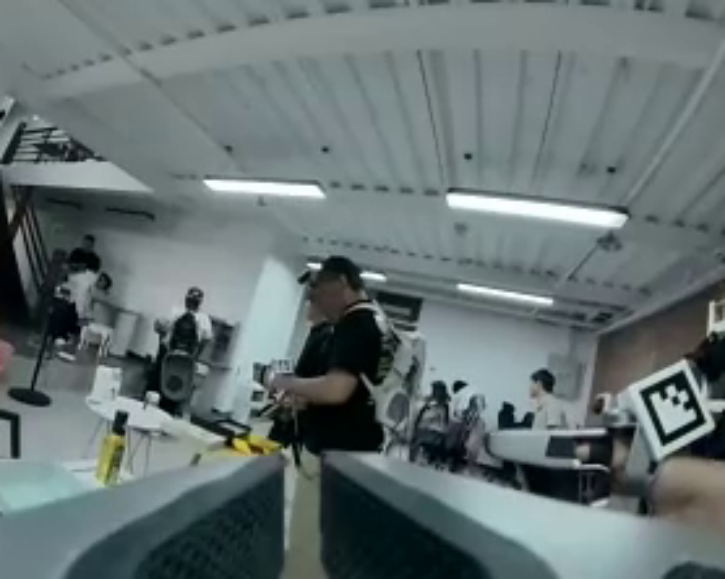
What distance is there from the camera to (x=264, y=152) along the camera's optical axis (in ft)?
11.41

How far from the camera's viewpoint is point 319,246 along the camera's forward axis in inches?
210.40

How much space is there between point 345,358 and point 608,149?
2218mm

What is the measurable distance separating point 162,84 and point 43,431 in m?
2.87

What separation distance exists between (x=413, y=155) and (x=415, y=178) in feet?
1.25

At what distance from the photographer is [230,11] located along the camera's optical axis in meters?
1.82

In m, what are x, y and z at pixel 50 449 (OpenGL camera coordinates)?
(-2.074, -1.145, -2.086)

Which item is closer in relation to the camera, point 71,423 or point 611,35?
point 611,35

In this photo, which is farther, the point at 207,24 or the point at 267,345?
the point at 267,345

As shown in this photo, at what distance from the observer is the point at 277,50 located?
6.182 feet

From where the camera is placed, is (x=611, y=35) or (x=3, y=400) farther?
(x=3, y=400)

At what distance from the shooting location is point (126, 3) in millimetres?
1776

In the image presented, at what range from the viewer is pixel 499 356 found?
5177 millimetres

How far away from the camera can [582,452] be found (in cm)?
30.0

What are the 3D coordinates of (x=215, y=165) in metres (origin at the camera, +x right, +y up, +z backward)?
(-1.569, 1.347, -3.918)

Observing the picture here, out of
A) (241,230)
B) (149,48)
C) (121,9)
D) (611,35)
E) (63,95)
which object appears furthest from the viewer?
(241,230)

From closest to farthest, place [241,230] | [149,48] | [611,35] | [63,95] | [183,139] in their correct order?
1. [611,35]
2. [149,48]
3. [63,95]
4. [183,139]
5. [241,230]

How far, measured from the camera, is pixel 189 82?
2.55 meters

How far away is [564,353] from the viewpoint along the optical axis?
17.242ft

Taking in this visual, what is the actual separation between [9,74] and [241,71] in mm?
2259

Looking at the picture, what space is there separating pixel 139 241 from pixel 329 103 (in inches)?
142.07

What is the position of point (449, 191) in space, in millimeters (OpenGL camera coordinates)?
(627, 685, -2751)

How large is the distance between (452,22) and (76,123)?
11.989ft
